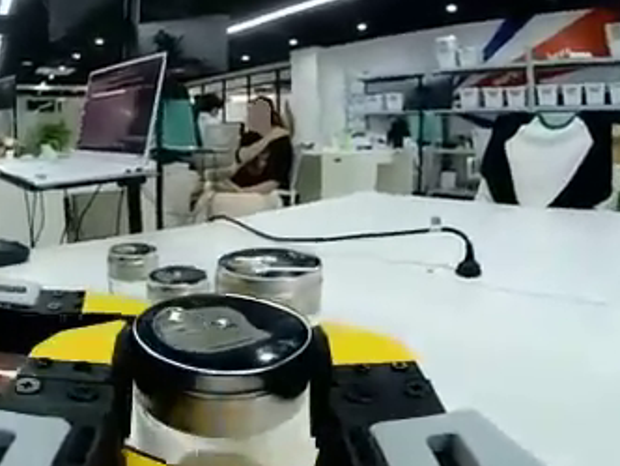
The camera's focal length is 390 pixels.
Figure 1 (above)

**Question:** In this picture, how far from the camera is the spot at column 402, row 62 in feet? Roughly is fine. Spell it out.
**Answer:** seventeen feet

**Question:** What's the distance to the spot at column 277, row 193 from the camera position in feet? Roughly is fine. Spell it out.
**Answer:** eight feet

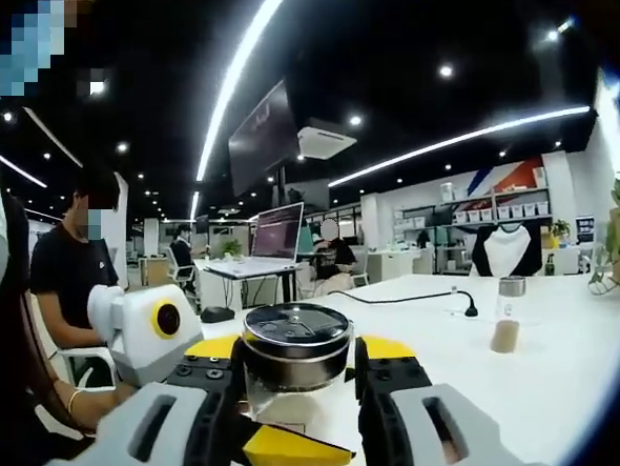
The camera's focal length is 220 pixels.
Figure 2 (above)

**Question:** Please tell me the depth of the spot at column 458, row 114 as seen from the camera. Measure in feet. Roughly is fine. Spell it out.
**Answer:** nine feet

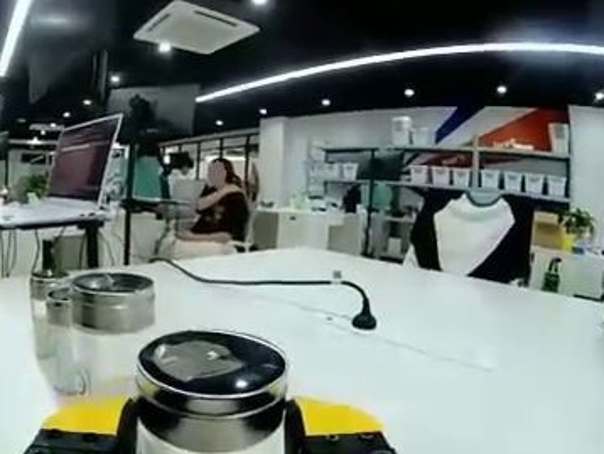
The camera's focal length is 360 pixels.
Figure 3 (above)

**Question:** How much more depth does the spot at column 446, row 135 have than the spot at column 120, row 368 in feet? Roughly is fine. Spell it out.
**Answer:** sixteen feet

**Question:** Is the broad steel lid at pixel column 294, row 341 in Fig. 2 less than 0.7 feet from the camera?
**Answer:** yes

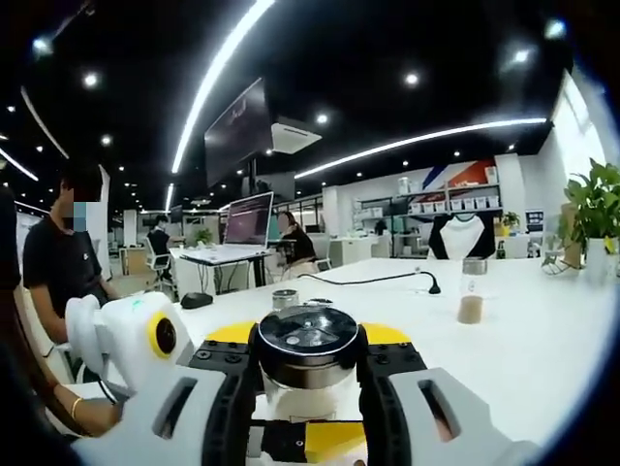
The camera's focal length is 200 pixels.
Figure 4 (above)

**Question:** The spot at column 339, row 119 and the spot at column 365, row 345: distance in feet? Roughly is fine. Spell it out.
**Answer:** twelve feet

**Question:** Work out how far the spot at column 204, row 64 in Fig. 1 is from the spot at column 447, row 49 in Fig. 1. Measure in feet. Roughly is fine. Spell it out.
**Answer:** fourteen feet

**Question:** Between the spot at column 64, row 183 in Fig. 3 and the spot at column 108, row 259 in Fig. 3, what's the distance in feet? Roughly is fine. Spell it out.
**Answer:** four feet

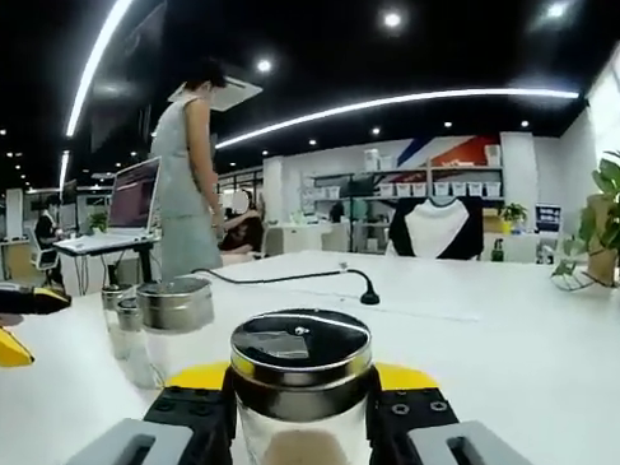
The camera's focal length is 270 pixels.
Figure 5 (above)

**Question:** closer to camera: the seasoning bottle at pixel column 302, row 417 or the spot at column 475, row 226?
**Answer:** the seasoning bottle at pixel column 302, row 417

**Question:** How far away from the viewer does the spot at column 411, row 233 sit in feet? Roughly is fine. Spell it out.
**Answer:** four feet

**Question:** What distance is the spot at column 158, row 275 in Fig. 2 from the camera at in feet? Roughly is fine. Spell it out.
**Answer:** fourteen feet

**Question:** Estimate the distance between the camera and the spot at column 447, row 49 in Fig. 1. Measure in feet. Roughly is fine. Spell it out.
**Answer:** sixteen feet

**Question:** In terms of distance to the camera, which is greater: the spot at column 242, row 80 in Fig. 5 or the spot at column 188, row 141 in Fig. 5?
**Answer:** the spot at column 242, row 80 in Fig. 5

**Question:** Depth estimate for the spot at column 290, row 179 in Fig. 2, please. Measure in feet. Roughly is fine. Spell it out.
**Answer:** seventeen feet

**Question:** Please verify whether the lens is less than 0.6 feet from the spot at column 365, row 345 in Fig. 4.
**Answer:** yes

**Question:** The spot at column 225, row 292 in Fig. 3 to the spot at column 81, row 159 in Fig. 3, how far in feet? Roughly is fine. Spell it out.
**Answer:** two feet

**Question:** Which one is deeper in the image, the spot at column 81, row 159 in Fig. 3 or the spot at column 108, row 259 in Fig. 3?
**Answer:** the spot at column 108, row 259 in Fig. 3

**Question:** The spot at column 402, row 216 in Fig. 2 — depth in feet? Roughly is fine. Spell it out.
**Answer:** eighteen feet

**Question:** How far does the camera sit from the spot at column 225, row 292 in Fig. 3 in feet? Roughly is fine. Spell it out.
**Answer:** two feet

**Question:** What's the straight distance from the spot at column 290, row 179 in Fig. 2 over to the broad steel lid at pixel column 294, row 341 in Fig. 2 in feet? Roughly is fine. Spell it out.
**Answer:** seventeen feet

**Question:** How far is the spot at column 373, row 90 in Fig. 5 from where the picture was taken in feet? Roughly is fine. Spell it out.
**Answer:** twelve feet

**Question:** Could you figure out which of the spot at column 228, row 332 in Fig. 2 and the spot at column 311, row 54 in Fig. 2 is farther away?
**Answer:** the spot at column 311, row 54 in Fig. 2

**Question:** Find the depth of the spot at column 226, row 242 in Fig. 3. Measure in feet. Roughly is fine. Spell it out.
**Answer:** eight feet

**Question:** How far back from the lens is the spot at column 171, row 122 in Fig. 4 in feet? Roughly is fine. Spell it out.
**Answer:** eight feet

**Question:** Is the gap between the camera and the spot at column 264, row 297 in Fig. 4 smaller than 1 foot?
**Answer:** no

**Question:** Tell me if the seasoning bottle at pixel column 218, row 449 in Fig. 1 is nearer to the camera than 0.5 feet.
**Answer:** yes

